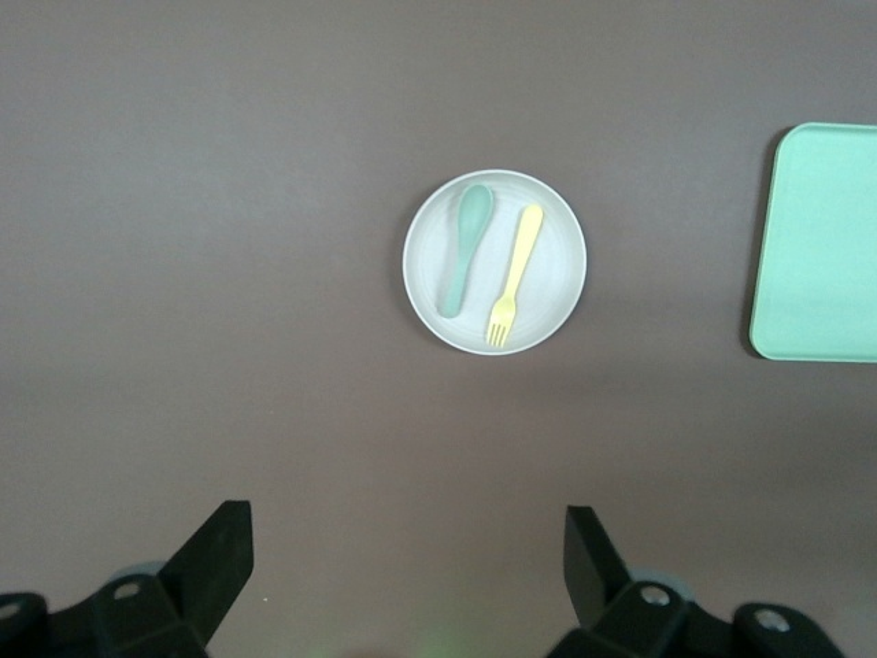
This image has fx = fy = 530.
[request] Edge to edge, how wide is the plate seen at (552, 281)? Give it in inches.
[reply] Around 8 inches, I'd say.
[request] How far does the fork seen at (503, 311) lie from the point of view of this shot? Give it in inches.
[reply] Close to 23 inches.
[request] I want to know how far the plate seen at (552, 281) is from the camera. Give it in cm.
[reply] It's about 60 centimetres away.
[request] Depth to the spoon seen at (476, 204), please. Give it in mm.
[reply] The camera is 567 millimetres from the spoon seen at (476, 204).
